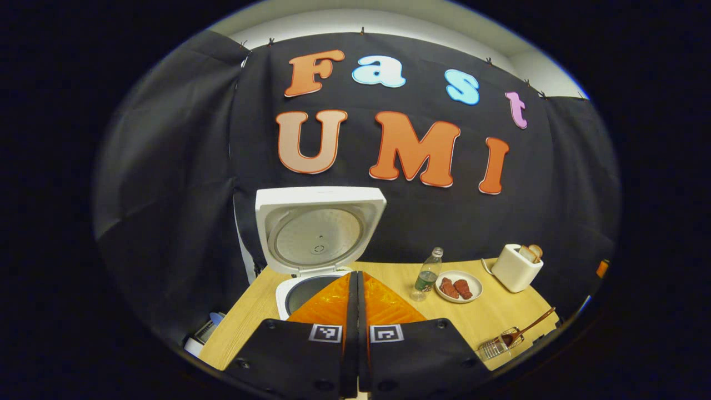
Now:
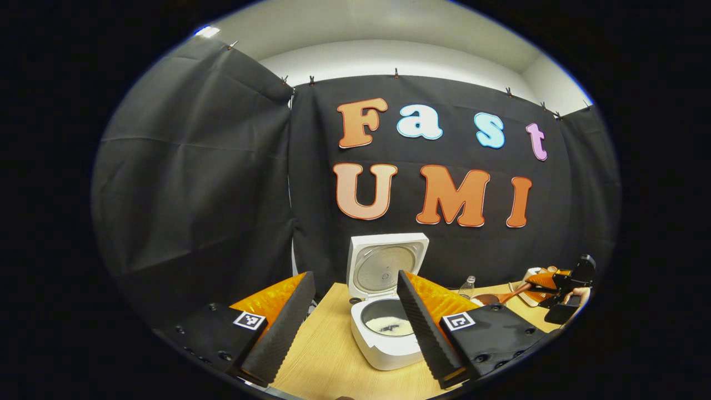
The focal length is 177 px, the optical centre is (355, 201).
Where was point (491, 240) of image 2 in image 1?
[461, 205]
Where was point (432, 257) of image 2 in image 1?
[389, 222]
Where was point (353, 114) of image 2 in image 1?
[304, 65]
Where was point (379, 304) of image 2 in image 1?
[314, 283]
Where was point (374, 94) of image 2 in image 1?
[333, 47]
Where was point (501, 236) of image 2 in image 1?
[472, 202]
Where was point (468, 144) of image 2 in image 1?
[435, 95]
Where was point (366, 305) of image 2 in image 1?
[296, 284]
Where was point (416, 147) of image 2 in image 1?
[373, 94]
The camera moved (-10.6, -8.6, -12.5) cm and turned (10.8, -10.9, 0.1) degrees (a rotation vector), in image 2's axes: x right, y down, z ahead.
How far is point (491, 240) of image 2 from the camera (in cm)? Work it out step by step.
In image 1: (461, 205)
Lens distortion: too large to triangulate
Estimated depth ≈ 70.6 cm
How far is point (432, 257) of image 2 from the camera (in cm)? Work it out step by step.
In image 1: (389, 222)
Lens distortion: too large to triangulate
Estimated depth ≈ 79.8 cm
